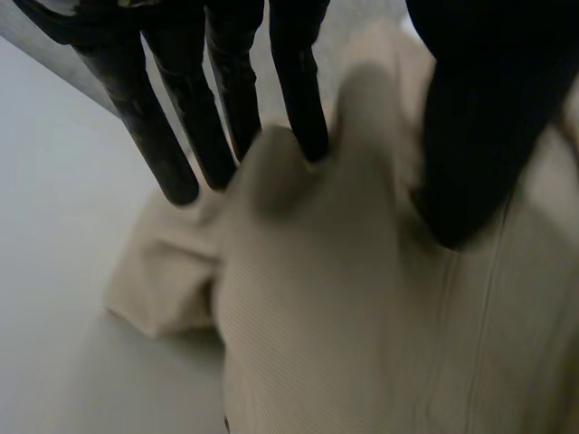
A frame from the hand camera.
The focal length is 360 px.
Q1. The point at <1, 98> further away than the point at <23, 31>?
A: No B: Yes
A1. A

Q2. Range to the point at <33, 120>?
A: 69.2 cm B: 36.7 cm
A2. B

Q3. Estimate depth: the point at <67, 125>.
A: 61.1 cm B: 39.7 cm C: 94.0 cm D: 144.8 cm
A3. B

